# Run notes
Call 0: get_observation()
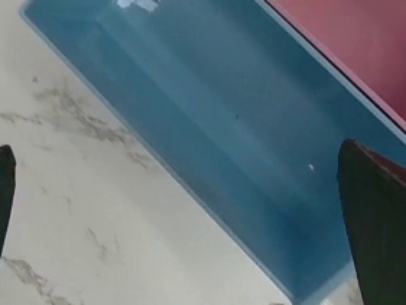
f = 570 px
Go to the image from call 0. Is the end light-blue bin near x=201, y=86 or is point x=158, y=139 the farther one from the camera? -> The end light-blue bin near x=201, y=86.
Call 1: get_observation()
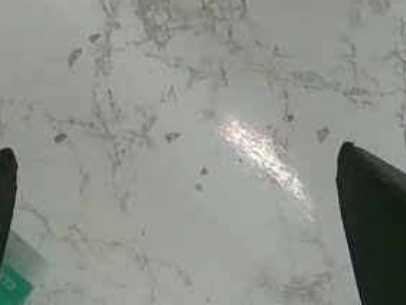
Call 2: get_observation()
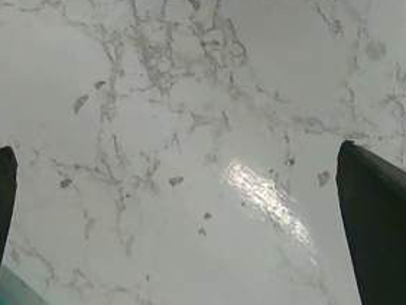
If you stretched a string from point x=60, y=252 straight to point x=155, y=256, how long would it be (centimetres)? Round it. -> 8 centimeters.
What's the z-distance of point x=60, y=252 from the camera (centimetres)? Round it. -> 44 centimeters.
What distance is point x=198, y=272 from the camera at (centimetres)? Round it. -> 42 centimeters.
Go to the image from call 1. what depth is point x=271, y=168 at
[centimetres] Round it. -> 40 centimeters.
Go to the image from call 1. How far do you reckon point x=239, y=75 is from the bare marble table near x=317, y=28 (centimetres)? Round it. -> 6 centimeters.
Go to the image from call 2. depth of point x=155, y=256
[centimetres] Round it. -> 43 centimeters.
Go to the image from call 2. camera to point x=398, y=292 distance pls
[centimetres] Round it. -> 11 centimeters.
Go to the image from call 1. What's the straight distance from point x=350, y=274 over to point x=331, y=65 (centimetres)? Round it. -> 14 centimeters.
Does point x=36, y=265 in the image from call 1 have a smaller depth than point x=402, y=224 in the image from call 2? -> No.
